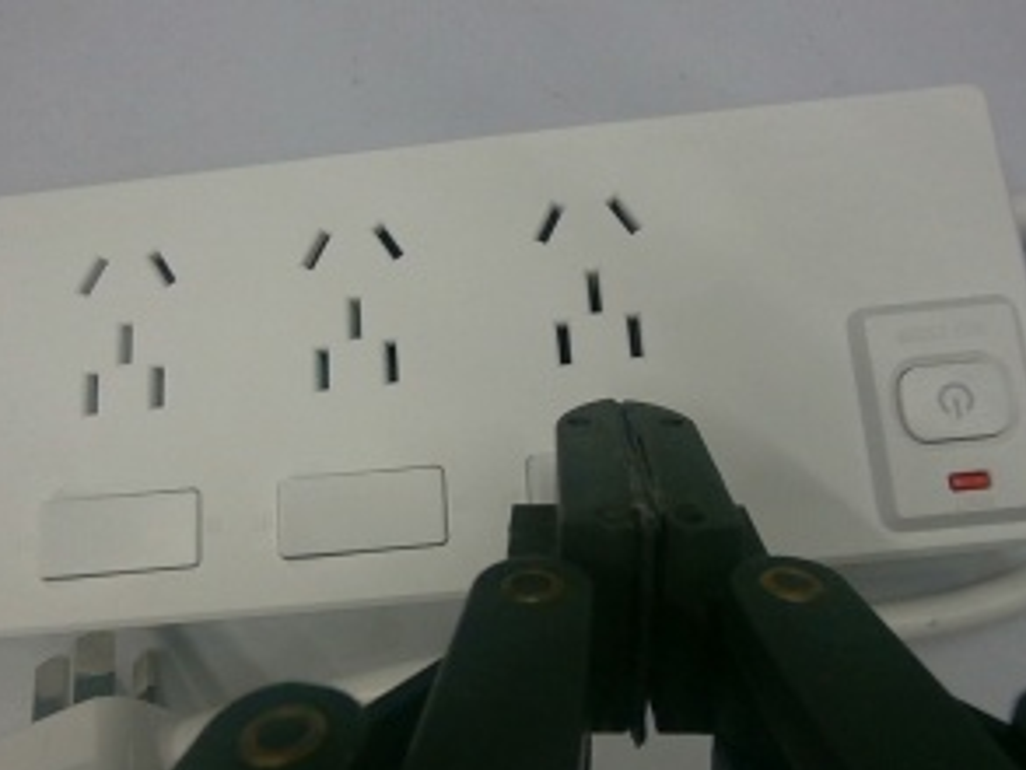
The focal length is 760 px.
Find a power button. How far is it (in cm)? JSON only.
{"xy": [954, 393], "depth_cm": 12.8}
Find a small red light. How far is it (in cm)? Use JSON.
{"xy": [968, 481], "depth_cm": 12.5}
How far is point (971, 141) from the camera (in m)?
0.137
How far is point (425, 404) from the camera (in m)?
0.136
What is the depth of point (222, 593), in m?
0.133
